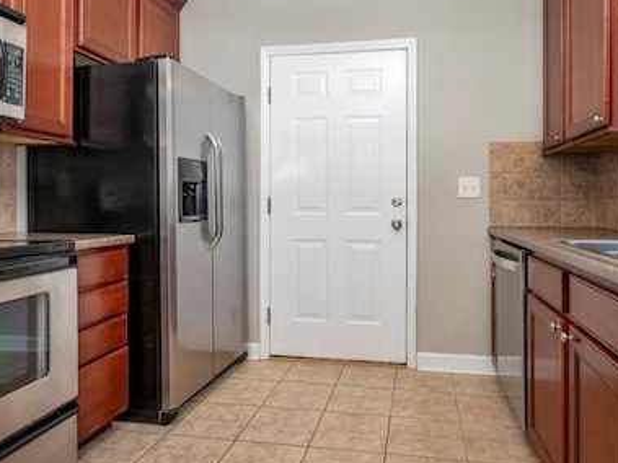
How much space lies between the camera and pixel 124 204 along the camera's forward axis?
2141 mm

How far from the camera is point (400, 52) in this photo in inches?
108

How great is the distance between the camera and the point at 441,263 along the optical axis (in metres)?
2.76

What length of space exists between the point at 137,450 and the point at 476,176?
7.28 ft

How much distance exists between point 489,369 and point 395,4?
228 cm

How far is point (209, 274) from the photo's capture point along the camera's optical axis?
96.4 inches

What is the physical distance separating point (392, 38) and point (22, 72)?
6.41 feet

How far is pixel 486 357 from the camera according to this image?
8.91 ft

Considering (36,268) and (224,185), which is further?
(224,185)

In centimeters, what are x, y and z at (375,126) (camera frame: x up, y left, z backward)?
(65, -42, -280)

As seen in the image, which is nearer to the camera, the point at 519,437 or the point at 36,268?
the point at 36,268

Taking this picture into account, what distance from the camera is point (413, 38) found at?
273 centimetres

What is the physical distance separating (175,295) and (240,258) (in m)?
0.75

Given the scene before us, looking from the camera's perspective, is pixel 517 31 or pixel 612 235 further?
pixel 517 31

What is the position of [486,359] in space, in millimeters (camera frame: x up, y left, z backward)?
(-763, -1071, -2713)

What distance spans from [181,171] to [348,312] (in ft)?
4.48

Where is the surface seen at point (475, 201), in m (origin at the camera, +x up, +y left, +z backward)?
(0.18, -1.01, -2.70)

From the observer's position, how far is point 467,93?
2.68 m

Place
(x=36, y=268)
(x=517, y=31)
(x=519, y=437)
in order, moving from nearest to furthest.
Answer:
(x=36, y=268), (x=519, y=437), (x=517, y=31)

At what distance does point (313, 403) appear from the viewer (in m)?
2.36

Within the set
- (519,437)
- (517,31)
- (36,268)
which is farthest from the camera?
(517,31)

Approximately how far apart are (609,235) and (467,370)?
1180 millimetres

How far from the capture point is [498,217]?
2.67m
